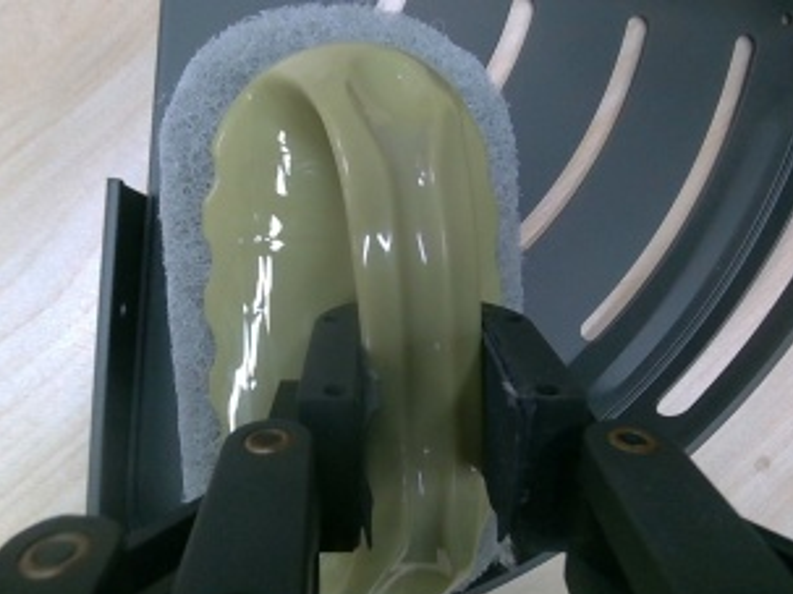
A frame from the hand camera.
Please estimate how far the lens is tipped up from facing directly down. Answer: 12 degrees
